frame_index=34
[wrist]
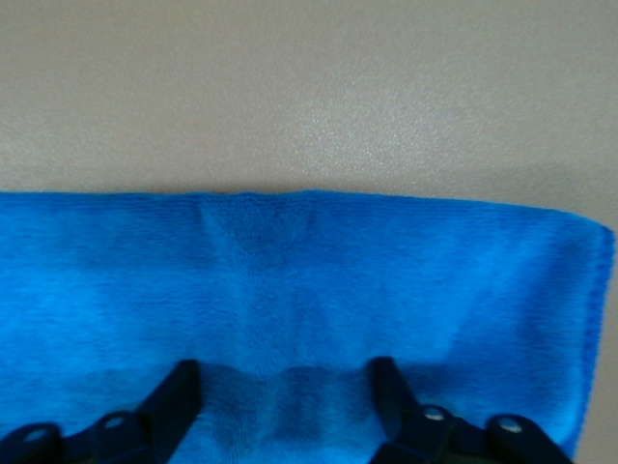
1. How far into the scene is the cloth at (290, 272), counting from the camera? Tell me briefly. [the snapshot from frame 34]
Around 138 mm.
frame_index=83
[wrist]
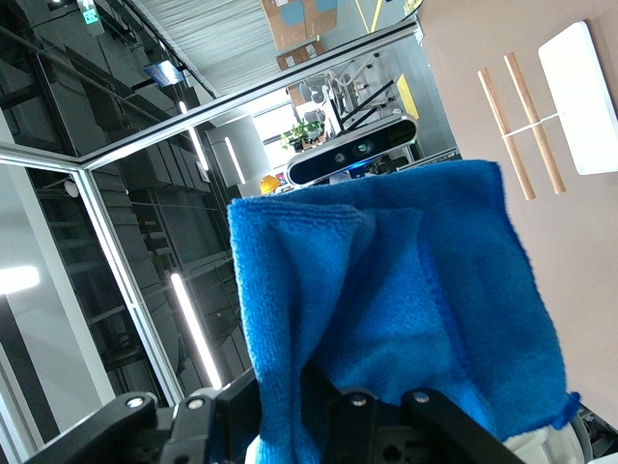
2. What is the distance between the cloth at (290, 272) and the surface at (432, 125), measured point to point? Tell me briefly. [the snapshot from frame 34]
Somewhere around 75 mm.
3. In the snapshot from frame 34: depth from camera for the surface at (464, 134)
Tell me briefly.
Looks like 136 mm.
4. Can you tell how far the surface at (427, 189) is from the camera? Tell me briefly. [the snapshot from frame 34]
About 139 mm from the camera.
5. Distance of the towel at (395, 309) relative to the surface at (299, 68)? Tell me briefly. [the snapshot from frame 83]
Best guess: 1131 mm.
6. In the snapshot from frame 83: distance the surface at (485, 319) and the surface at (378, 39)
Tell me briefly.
1157 mm or so.
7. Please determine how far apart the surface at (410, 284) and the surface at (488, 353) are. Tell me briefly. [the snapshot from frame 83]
About 43 mm, straight-line.
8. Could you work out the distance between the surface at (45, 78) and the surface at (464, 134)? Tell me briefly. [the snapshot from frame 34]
Looks like 152 mm.
